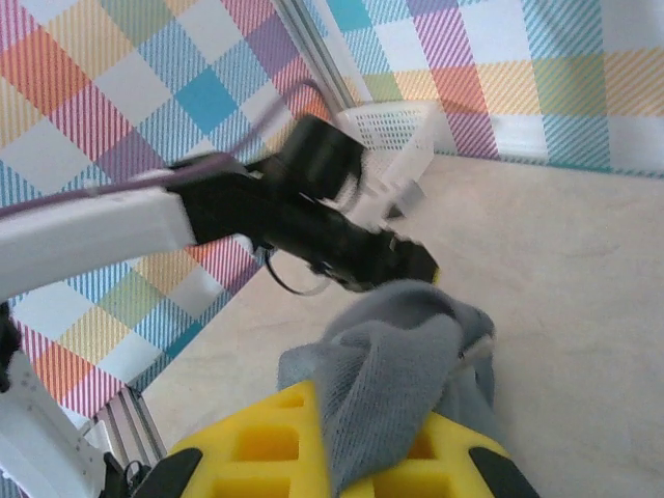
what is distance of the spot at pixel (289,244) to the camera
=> 36.6 centimeters
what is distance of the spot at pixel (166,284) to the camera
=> 77.7 centimeters
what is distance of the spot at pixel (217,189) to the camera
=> 31.8 centimeters
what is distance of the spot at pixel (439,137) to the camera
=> 78.3 centimeters
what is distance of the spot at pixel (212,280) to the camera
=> 83.3 centimeters
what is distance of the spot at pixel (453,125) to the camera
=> 73.3 centimeters
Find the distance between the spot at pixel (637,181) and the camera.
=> 53.1 centimeters
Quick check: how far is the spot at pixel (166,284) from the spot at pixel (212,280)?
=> 9.1 centimeters
